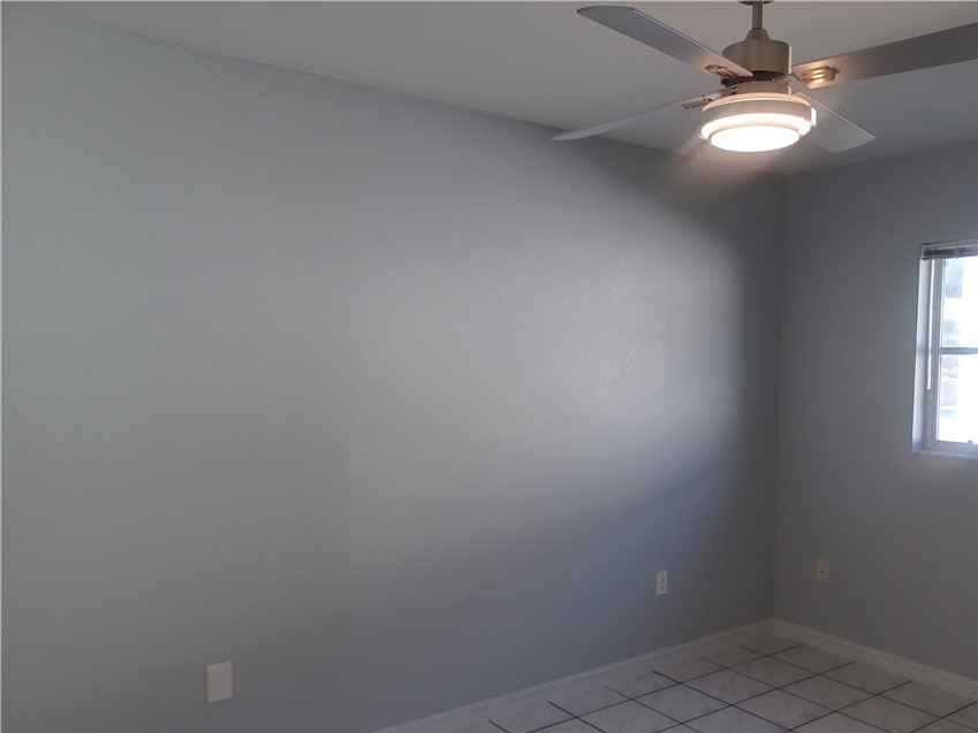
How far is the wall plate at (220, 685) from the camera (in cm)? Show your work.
Opposite edges: (218, 663), (218, 702)
Real size ≈ 13.0 cm
Apparent size = 702 - 663 = 39 px
Focal length ≈ 850 px
Depth = focal length × real size / apparent size = 850 × 13.0 / 39 = 283.3 cm
